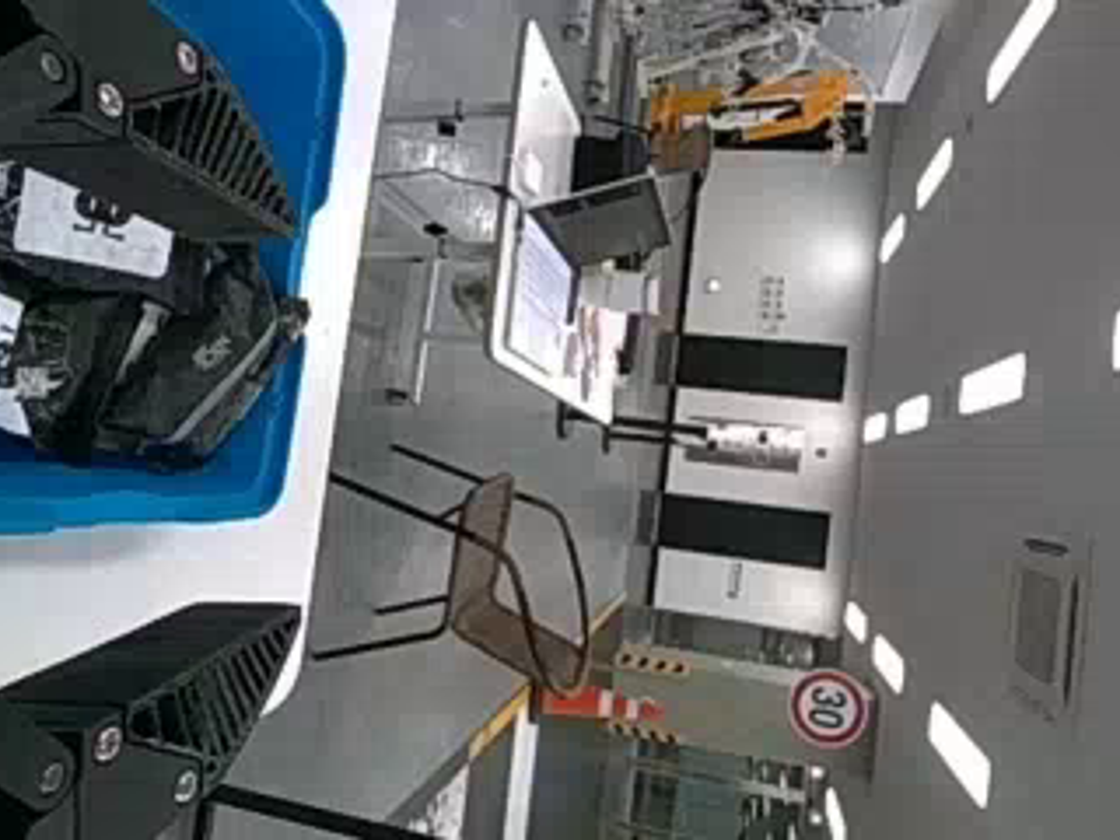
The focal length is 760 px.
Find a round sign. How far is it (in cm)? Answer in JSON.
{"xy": [827, 705], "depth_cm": 453.9}
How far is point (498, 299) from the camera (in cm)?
124.9
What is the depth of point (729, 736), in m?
7.51
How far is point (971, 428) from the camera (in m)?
5.38
